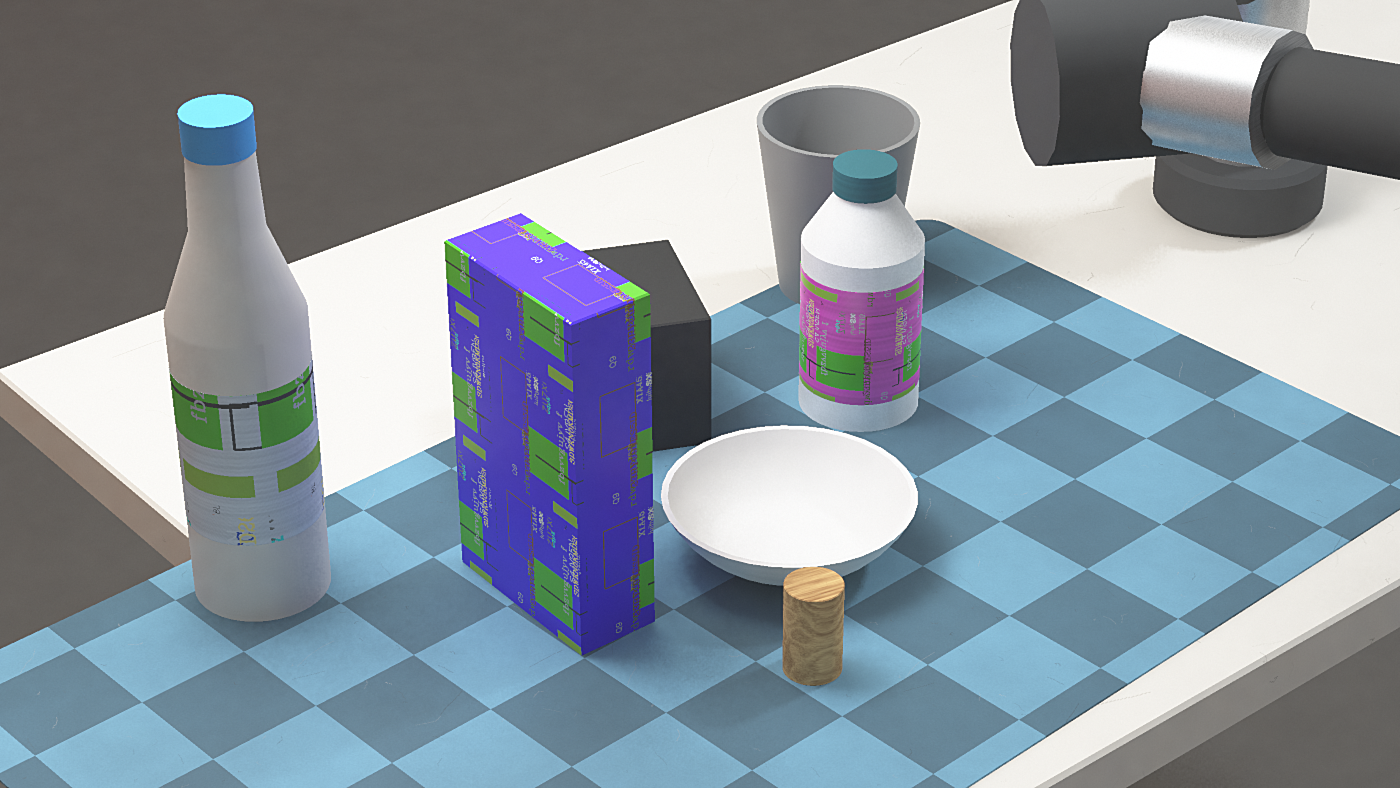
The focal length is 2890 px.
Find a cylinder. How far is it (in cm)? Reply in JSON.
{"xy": [813, 625], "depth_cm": 119.8}
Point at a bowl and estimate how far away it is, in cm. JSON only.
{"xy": [788, 501], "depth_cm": 132.5}
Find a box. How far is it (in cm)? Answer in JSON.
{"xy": [553, 429], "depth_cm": 118.6}
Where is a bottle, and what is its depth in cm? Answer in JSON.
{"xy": [861, 300], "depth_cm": 134.7}
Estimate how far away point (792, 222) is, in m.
1.459
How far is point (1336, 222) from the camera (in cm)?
156.6
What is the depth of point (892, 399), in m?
1.380
